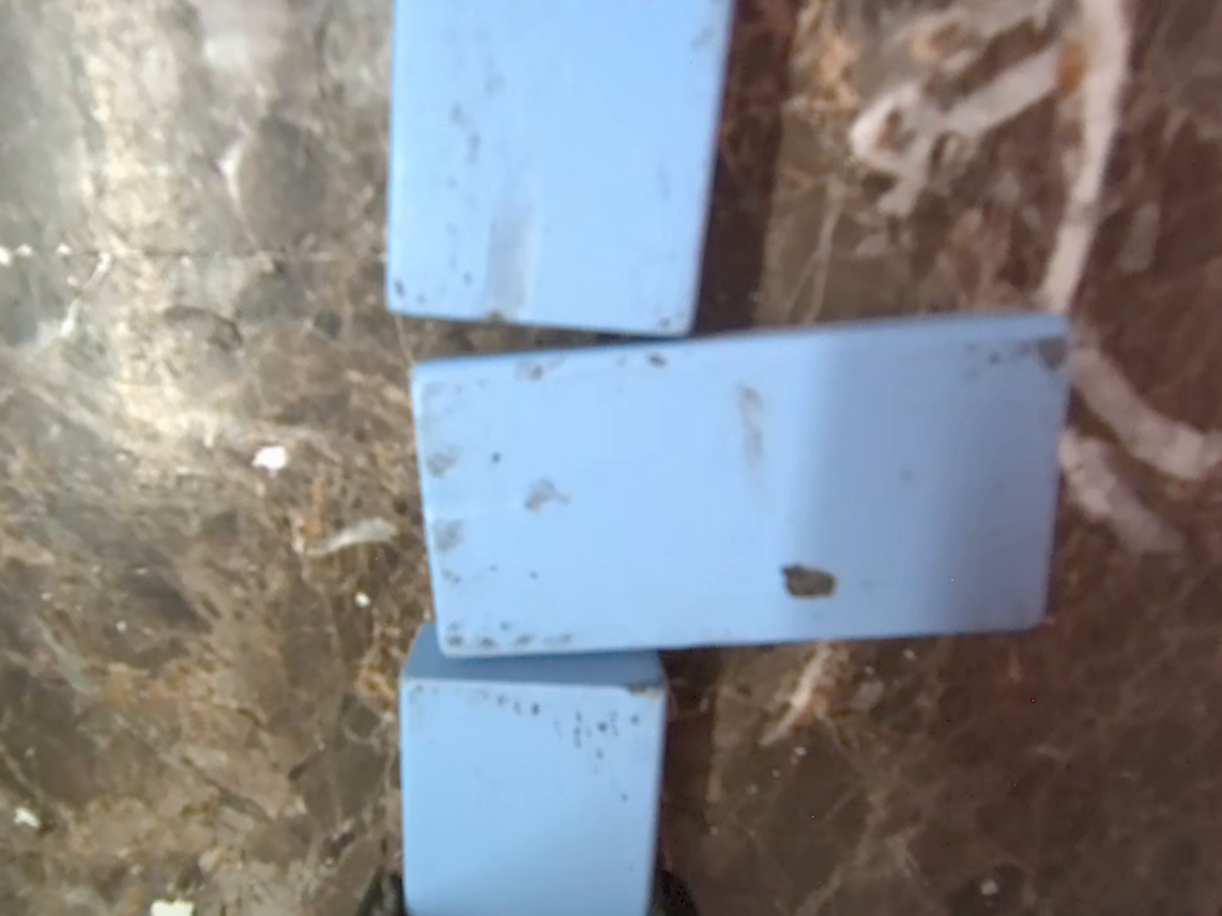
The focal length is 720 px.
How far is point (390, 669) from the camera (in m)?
0.092
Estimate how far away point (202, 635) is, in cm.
9.1
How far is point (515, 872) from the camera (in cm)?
8.1
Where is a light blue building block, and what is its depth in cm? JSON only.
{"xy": [535, 739], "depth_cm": 7.7}
